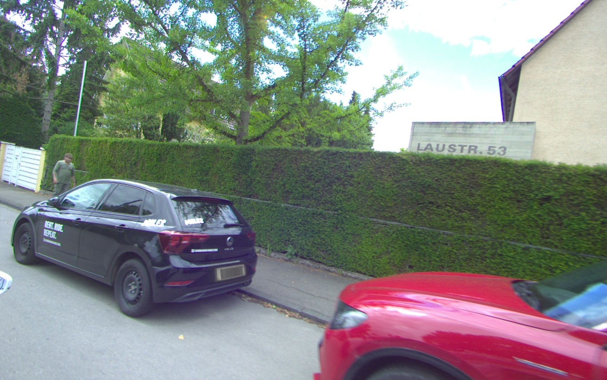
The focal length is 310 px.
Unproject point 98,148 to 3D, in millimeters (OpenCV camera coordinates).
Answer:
(-7324, -1700, 11047)

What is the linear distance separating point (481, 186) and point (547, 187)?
83cm

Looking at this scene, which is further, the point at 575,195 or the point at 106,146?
the point at 106,146

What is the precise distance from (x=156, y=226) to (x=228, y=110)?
5093 mm

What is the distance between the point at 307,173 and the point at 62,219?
416cm

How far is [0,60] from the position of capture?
15.4m

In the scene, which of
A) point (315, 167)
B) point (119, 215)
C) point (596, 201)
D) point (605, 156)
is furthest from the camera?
point (605, 156)

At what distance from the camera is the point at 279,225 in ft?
22.7

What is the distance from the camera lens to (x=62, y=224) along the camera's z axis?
414cm

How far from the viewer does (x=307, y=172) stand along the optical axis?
6.58 m

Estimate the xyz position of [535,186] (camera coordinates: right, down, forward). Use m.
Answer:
(3.33, -0.16, 4.51)

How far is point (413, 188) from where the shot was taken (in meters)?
5.43

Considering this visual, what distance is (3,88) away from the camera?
1908cm

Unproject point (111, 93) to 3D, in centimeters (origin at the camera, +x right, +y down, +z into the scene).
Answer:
(-984, -512, 1590)

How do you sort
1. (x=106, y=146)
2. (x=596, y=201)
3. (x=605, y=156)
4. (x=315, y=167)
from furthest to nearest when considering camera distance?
(x=106, y=146)
(x=605, y=156)
(x=315, y=167)
(x=596, y=201)

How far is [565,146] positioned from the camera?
30.8ft

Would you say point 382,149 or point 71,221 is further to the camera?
point 382,149

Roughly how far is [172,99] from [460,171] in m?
7.14

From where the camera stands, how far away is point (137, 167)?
984cm

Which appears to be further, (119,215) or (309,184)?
(309,184)

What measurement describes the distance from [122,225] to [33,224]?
6.36ft

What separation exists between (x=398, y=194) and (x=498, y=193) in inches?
60.0

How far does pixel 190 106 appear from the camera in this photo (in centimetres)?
837
